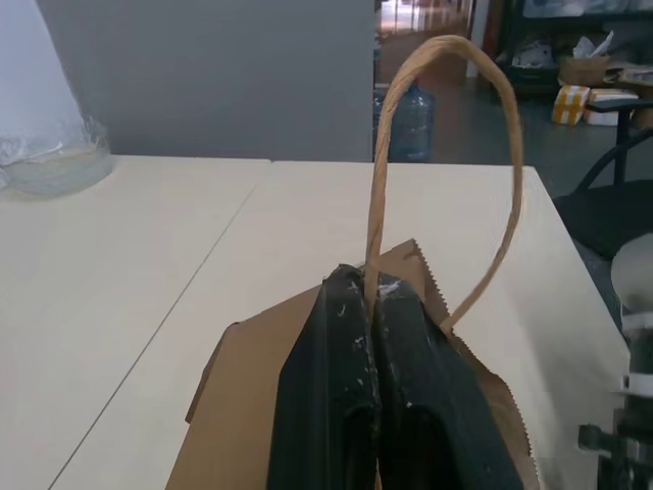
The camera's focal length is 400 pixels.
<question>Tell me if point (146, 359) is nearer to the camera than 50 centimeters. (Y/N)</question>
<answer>Y</answer>
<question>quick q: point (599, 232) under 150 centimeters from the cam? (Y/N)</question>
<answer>Y</answer>
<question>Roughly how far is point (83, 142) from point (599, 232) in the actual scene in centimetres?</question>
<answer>About 114.7 centimeters</answer>
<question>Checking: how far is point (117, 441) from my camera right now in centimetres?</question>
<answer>About 27.7 centimeters</answer>
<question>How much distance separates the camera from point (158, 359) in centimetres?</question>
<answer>About 33.6 centimeters</answer>
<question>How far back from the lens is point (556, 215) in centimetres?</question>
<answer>About 45.9 centimeters</answer>
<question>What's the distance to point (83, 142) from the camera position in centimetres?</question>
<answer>About 67.8 centimeters</answer>
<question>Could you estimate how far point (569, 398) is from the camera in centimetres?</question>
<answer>About 28.7 centimeters</answer>
